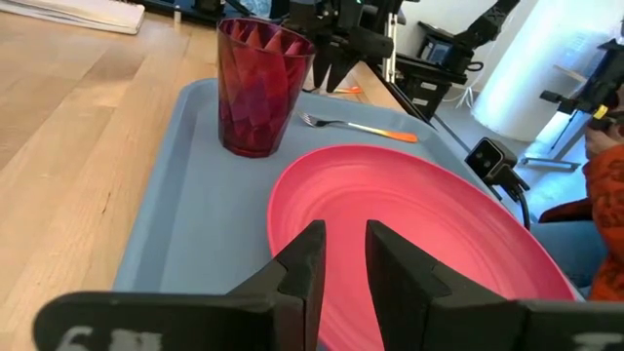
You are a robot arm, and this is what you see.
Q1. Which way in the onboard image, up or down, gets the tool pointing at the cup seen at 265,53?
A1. up

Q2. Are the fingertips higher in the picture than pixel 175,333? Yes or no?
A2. Yes

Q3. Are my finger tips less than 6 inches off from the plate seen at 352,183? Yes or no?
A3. No

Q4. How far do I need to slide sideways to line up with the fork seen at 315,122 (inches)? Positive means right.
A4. -0.4

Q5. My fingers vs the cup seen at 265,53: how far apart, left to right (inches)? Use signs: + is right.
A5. -2.0

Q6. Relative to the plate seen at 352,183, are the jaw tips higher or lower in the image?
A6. Lower

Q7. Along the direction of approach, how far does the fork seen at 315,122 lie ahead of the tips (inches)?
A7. 13.2

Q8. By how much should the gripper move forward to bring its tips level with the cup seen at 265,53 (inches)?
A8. 7.0

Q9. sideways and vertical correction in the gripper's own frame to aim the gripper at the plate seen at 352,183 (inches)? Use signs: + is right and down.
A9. 1.1, 2.4

